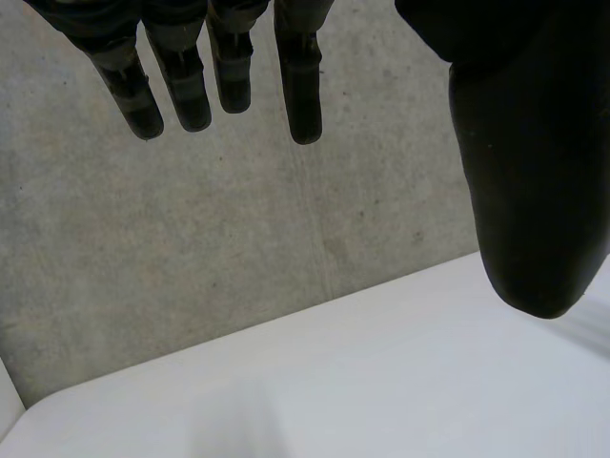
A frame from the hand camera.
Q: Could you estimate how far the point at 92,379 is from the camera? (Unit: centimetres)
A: Approximately 65.7 centimetres.
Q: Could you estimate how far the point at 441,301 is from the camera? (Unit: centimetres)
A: Approximately 64.3 centimetres.
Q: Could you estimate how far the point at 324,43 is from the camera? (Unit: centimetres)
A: Approximately 66.2 centimetres.
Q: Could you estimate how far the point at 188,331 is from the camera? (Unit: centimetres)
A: Approximately 68.9 centimetres.
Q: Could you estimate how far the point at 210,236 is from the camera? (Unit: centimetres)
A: Approximately 67.0 centimetres.
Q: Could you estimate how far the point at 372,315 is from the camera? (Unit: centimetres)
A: Approximately 65.8 centimetres.
